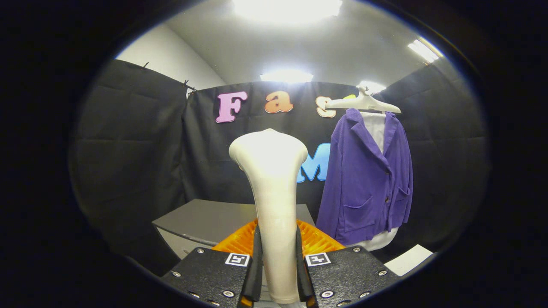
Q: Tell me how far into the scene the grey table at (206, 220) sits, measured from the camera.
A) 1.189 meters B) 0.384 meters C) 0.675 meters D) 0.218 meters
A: B
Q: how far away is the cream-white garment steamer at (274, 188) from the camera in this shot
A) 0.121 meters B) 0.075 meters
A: A
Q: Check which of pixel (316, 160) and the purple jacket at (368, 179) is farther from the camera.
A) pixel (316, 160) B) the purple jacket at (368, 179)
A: A
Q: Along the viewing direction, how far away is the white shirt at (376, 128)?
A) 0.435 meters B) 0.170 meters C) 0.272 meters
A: A
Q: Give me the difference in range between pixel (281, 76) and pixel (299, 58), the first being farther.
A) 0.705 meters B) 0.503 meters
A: A
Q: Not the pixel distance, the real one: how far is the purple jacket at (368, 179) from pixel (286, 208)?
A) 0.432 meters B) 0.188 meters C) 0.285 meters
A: A
